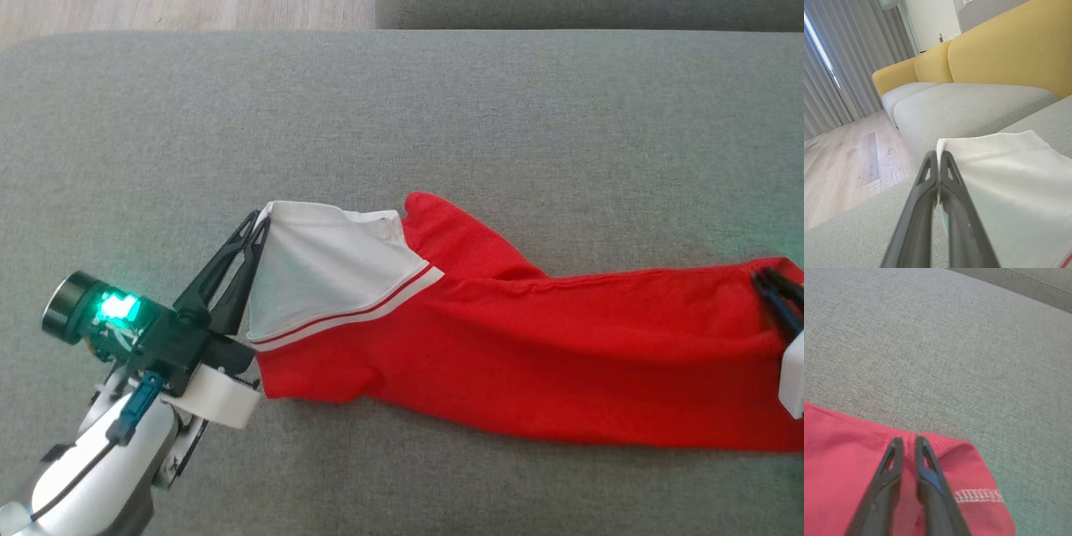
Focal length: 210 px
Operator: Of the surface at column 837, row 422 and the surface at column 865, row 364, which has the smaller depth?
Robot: The surface at column 837, row 422
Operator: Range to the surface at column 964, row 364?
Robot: 6.9in
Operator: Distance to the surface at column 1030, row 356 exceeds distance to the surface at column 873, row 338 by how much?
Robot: 1.4in
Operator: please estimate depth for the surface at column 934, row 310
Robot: 8.1in
